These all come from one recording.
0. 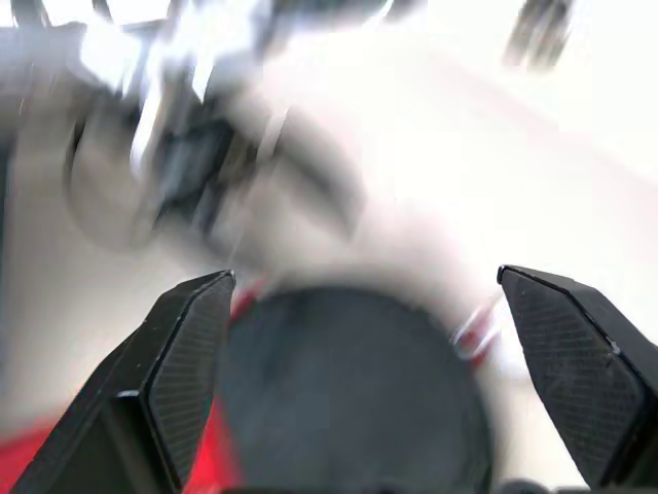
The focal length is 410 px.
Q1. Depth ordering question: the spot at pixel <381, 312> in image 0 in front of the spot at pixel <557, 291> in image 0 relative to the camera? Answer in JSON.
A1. {"value": false}

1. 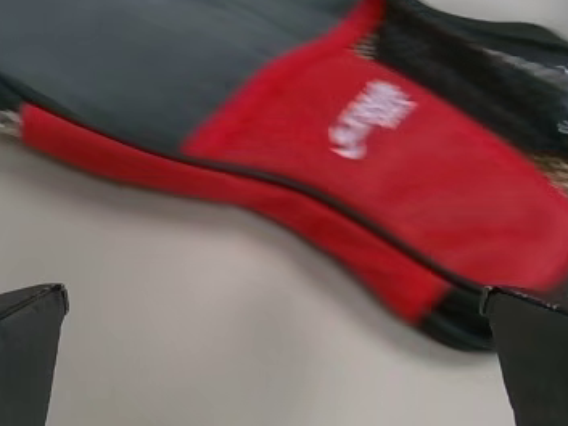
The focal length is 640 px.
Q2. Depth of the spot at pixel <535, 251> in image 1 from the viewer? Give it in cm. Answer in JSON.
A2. {"value_cm": 21.1}

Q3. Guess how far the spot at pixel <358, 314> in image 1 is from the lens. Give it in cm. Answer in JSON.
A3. {"value_cm": 19.6}

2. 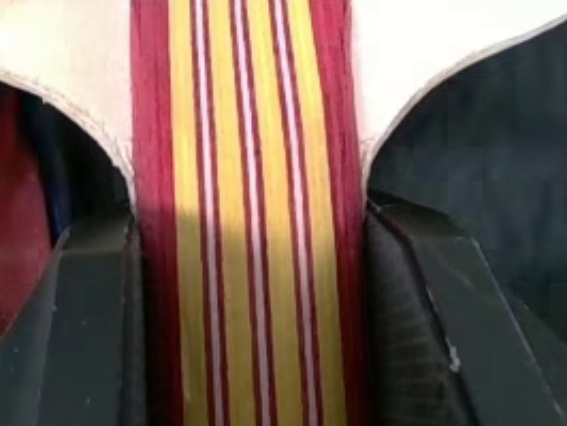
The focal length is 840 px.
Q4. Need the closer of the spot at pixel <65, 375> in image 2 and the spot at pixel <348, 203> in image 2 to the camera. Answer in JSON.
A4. {"value": "spot at pixel <65, 375> in image 2"}

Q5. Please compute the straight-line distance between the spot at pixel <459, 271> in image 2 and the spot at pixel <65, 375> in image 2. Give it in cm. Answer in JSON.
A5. {"value_cm": 3.6}

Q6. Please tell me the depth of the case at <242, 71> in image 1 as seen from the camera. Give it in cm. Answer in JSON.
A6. {"value_cm": 24.0}

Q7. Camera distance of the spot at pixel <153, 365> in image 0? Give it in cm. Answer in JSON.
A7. {"value_cm": 6.3}

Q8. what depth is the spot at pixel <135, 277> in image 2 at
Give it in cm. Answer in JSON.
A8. {"value_cm": 8.1}

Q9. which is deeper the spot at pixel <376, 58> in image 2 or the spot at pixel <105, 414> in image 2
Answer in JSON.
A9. {"value": "spot at pixel <376, 58> in image 2"}

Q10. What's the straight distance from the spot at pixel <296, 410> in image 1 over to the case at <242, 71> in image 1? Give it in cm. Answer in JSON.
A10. {"value_cm": 12.8}

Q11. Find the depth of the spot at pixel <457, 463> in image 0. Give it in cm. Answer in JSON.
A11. {"value_cm": 22.3}

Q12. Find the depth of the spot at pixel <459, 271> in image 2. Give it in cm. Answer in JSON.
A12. {"value_cm": 7.8}

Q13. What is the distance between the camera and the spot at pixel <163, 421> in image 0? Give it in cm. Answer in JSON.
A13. {"value_cm": 6.4}

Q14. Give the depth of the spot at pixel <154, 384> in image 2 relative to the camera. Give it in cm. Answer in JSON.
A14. {"value_cm": 8.5}

